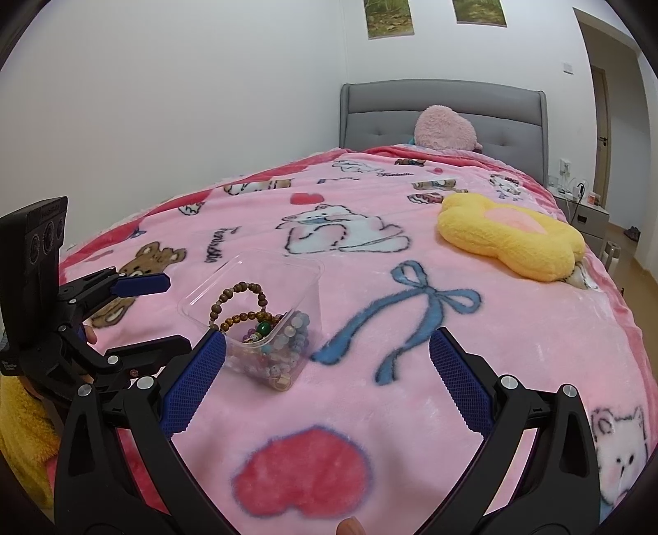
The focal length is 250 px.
Let me know the depth of pixel (361, 312). No need to be exact. Tell me briefly.
The image puts pixel (361, 312) at a depth of 25 cm.
Which sits in front relative to the camera, pixel (501, 91) or pixel (466, 334)? Answer in a sentence.
From the camera's viewpoint, the closer of pixel (501, 91) and pixel (466, 334) is pixel (466, 334).
Is pixel (318, 150) more in the foreground than pixel (239, 377)?
nope
Which sits closer to the camera, pixel (375, 284) or pixel (223, 155), in this frame? Answer in a sentence.
When pixel (375, 284) and pixel (223, 155) are compared by distance to the camera, the closer is pixel (375, 284).
Length of the straight line joining pixel (239, 377) and pixel (466, 334)? No need to be exact. Tell me briefly.
The distance separating pixel (239, 377) and pixel (466, 334) is roughly 21 cm.
Estimate how far pixel (375, 284) lies from pixel (501, 91) in the physical scene. No need to be exact. Answer in a sentence.
Measured in 3D, the distance from pixel (501, 91) to pixel (375, 284) is 177 cm.
How far is it from pixel (223, 155) over to pixel (361, 312)? No need to be exact. Answer in a sentence.
Measured point to point, pixel (223, 155) and pixel (361, 312) are 115 cm apart.
